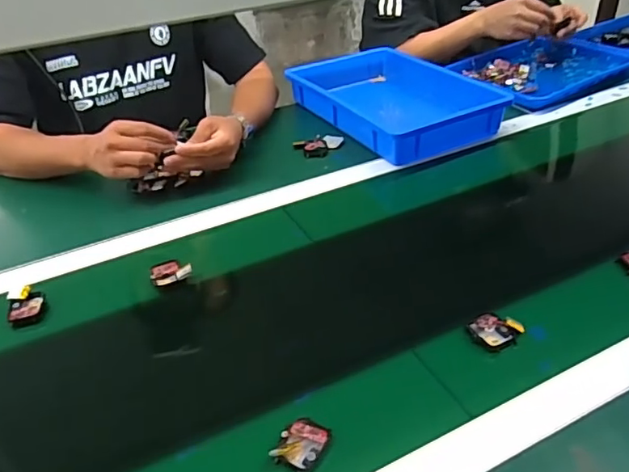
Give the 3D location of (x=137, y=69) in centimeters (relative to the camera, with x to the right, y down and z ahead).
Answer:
(-31.2, -29.3, 94.0)

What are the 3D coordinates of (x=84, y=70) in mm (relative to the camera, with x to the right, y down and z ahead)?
(-387, -278, 897)

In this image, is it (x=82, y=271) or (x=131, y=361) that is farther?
(x=131, y=361)

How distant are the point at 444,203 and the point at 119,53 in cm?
84.6

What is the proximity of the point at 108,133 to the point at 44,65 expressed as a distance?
0.868ft

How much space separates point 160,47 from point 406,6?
0.539 metres

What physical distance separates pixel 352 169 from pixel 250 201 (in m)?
0.166

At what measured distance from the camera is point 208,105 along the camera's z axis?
165.1cm

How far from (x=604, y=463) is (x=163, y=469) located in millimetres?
355

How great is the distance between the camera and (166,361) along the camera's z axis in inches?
46.37

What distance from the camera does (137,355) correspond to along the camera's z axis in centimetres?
112.4

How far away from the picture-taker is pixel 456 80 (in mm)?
996

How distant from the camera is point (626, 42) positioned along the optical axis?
47.21 inches

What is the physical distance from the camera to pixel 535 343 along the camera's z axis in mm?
528

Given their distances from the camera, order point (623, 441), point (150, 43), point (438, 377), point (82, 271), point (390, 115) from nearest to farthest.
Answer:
point (623, 441) < point (438, 377) < point (82, 271) < point (150, 43) < point (390, 115)

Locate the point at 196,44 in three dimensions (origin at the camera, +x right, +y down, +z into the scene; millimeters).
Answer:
(-218, -356, 987)

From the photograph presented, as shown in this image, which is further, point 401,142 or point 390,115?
point 390,115

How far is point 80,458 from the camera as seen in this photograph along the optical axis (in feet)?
3.283

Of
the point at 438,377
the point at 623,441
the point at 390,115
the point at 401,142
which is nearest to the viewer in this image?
the point at 623,441

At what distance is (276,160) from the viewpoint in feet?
2.854

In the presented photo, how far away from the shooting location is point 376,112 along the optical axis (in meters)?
1.174

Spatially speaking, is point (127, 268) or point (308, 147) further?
point (308, 147)

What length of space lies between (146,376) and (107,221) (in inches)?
18.57
